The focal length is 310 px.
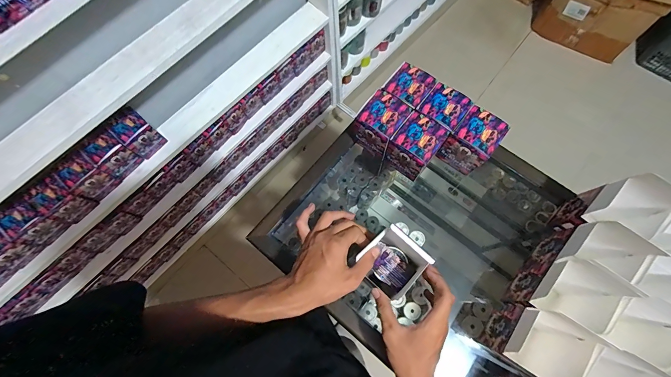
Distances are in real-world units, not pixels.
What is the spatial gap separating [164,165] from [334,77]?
67.9 cm

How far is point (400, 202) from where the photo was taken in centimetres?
114.8

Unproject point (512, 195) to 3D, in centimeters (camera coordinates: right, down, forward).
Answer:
(62.2, 2.5, 108.3)

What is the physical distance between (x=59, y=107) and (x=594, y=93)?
2418mm

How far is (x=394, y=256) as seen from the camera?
0.472 metres

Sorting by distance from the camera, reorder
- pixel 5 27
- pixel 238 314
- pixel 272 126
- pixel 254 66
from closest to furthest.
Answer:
pixel 238 314
pixel 5 27
pixel 254 66
pixel 272 126

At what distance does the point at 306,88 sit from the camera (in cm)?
110.5

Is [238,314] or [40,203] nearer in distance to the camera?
[238,314]

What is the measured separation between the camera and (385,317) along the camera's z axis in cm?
41.5

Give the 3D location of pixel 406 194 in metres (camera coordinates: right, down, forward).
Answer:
(0.265, 0.023, 1.151)

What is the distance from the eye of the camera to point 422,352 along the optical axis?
38.8 centimetres

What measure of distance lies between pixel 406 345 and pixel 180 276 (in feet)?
4.470

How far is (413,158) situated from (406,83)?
0.136 meters

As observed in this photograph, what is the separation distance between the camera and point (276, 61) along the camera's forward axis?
850 mm

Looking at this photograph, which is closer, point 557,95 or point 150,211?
point 150,211

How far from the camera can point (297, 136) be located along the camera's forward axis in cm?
128.8

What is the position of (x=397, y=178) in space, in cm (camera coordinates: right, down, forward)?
(22.9, -3.6, 113.9)

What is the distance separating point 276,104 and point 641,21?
173.4 centimetres

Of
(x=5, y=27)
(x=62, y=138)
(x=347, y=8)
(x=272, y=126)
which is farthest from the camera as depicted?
(x=272, y=126)

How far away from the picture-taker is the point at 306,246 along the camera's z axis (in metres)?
0.434

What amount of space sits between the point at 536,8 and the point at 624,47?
1.577 ft

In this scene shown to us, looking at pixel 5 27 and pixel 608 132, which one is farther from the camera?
pixel 608 132

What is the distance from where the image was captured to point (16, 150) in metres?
0.563
